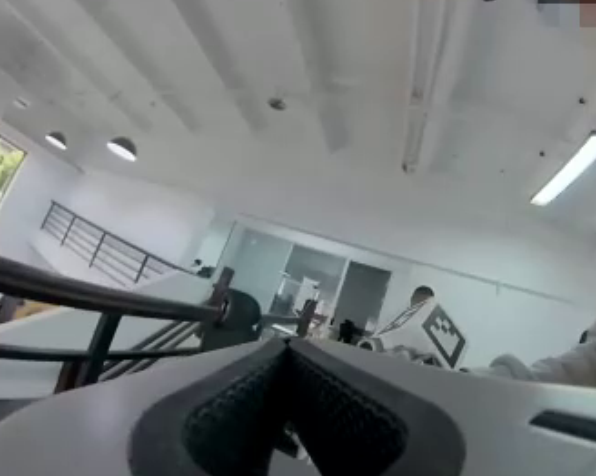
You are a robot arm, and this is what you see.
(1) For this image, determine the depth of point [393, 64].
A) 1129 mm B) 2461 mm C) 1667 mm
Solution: B) 2461 mm
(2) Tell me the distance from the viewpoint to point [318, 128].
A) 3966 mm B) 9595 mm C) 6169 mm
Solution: A) 3966 mm
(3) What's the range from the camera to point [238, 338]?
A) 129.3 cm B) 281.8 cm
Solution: A) 129.3 cm
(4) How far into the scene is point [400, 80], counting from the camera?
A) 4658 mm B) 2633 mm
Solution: B) 2633 mm
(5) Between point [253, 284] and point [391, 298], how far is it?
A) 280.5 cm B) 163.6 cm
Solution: A) 280.5 cm
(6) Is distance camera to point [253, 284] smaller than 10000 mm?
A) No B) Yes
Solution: B) Yes
